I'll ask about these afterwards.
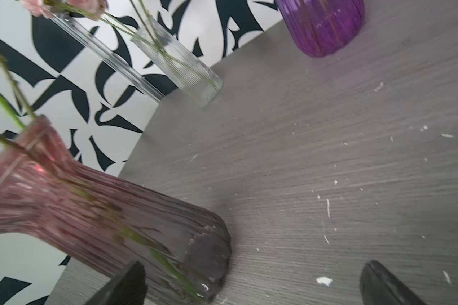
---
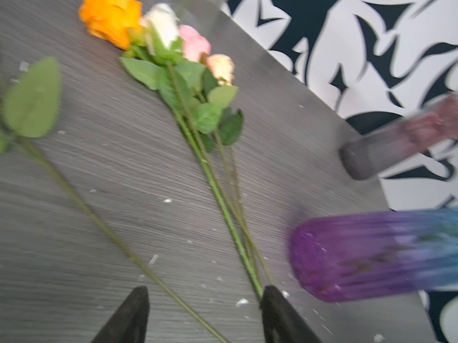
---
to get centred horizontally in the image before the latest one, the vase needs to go right.
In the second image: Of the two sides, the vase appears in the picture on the right.
